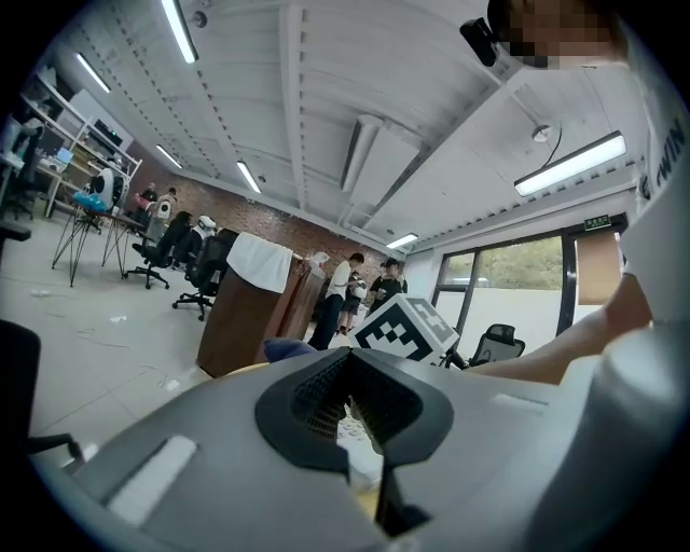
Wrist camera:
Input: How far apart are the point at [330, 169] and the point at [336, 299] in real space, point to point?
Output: Roughly 2.25 m.
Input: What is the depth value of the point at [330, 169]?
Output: Roughly 2.62 m.
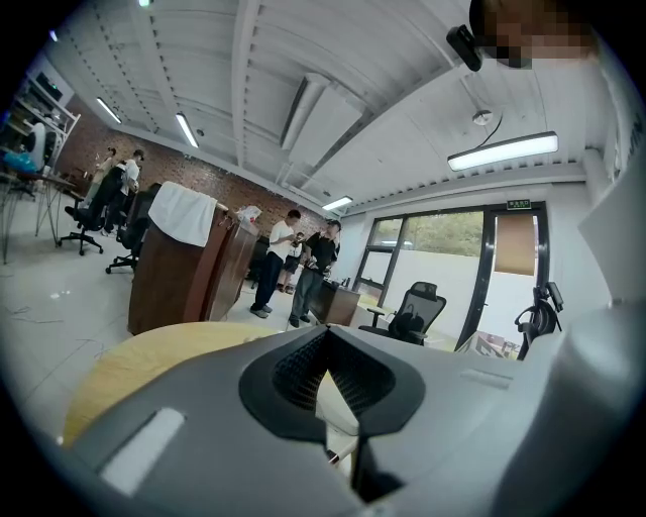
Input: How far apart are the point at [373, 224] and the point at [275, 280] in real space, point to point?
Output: Roughly 2.93 m.
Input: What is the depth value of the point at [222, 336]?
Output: Roughly 0.30 m.
